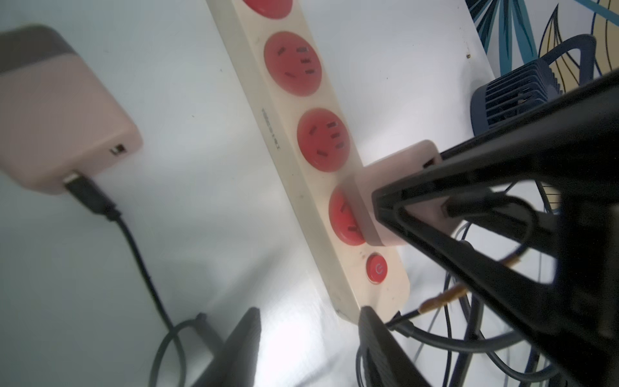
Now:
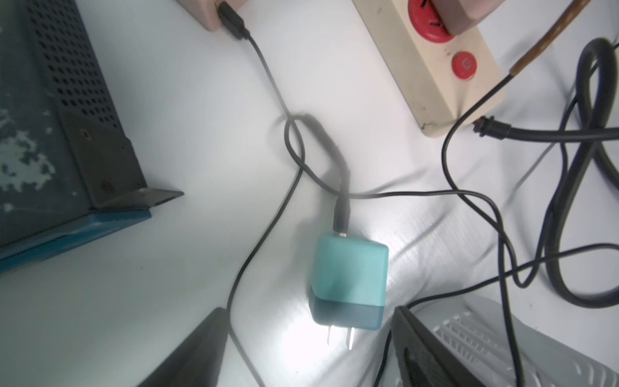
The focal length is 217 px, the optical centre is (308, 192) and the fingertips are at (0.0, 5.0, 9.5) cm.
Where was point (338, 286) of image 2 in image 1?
out of view
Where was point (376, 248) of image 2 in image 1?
out of view
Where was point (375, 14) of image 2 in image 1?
[297, 197]
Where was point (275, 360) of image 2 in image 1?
out of view
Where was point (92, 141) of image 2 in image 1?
out of view
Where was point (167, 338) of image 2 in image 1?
out of view
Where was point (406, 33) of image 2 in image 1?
[324, 232]
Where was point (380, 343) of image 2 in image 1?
out of view
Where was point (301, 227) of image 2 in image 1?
out of view
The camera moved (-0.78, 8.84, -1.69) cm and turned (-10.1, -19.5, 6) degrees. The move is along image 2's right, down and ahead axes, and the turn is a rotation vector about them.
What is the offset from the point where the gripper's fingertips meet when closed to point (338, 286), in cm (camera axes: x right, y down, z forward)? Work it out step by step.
Match in image 1: out of view, so can't triangulate
Estimated depth: about 12.1 cm
Right of the camera: about 1.6 cm
Down from the camera: about 4.9 cm
Offset = (right, down, depth) - fingertips = (1.6, 4.9, 12.1) - (0.0, 5.0, 9.5) = (1.6, -0.1, 2.6) cm
Would closing now pinch that exact spot? no
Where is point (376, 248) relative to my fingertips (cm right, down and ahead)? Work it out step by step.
Match in image 1: out of view, so can't triangulate
Estimated depth: about 12.6 cm
Right of the camera: about 3.9 cm
Down from the camera: about 3.0 cm
Offset = (right, down, depth) - fingertips = (3.9, 3.0, 12.6) - (0.0, 5.0, 9.5) = (3.9, -2.0, 3.1) cm
Would closing now pinch that exact spot? no
